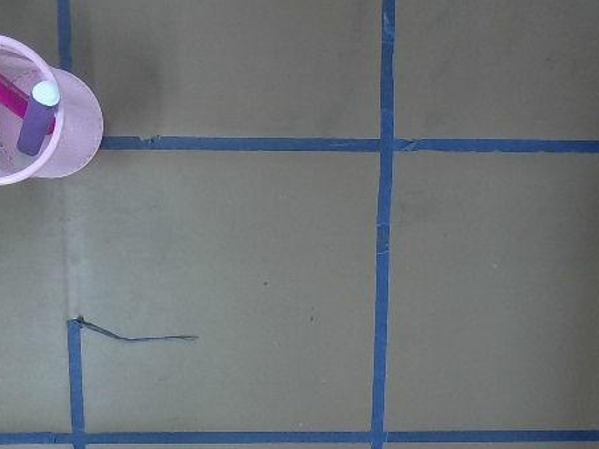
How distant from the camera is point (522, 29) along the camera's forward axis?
0.48 metres

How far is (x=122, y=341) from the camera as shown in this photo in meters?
0.49

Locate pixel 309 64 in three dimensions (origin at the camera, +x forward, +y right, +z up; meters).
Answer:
(0.479, 0.008, 0.122)

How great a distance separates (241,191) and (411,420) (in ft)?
0.77

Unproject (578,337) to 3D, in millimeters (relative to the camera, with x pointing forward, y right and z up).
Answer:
(502, 230, -93)

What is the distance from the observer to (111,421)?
49.8 cm

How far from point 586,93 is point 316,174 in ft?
0.72

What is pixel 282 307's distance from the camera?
1.620ft

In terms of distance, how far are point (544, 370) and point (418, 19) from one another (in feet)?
0.98

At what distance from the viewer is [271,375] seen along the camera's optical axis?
498 millimetres

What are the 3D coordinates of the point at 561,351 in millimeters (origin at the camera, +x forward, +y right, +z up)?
(503, 216, -105)

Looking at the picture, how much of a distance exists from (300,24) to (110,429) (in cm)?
35.6

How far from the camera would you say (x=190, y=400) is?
0.50 meters

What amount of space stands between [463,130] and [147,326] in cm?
29.4

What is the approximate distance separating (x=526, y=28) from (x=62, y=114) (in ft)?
1.13

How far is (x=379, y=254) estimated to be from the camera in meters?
0.49

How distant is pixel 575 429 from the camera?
1.669 feet

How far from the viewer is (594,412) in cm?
50.8
